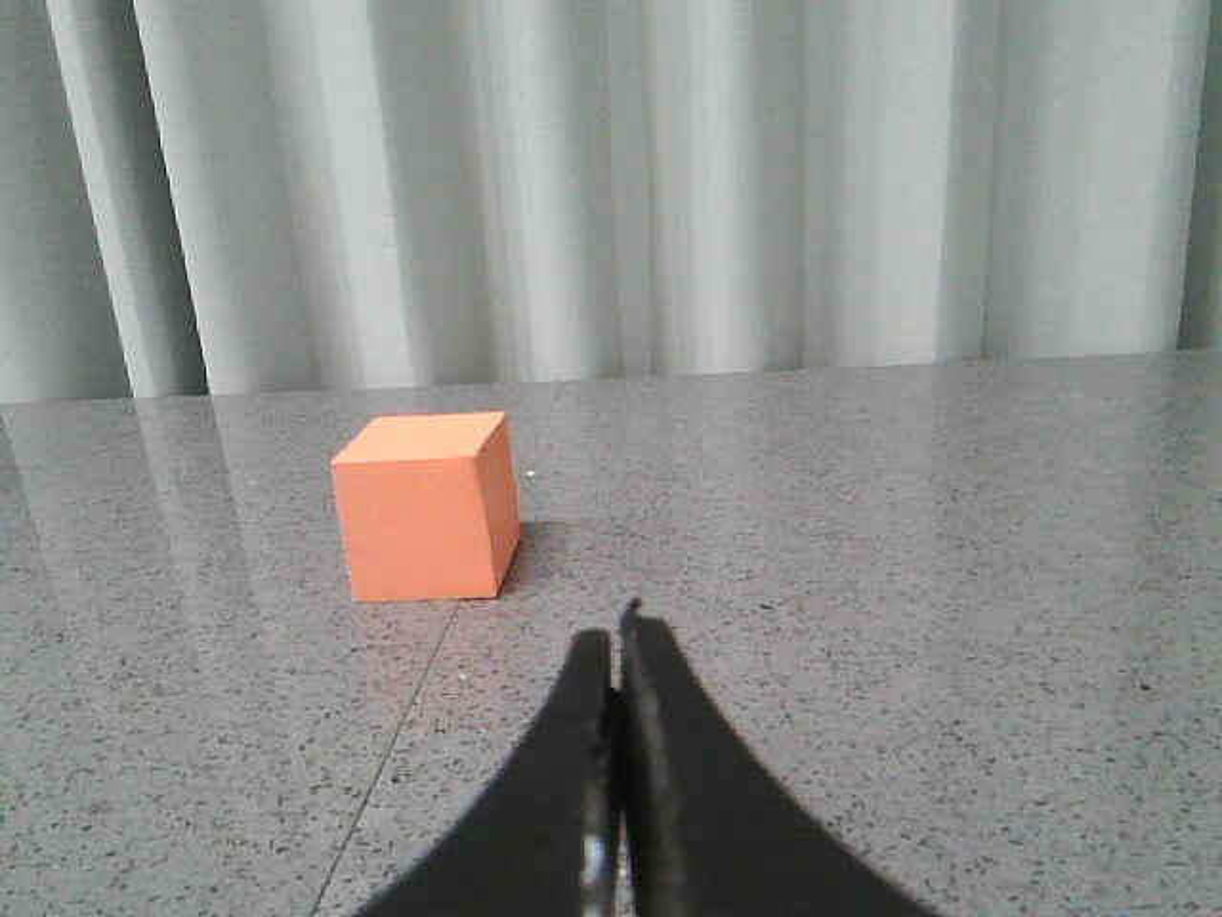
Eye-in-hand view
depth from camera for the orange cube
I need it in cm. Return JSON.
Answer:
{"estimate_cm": 37.7}
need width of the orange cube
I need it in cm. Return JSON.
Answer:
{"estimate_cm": 8.1}
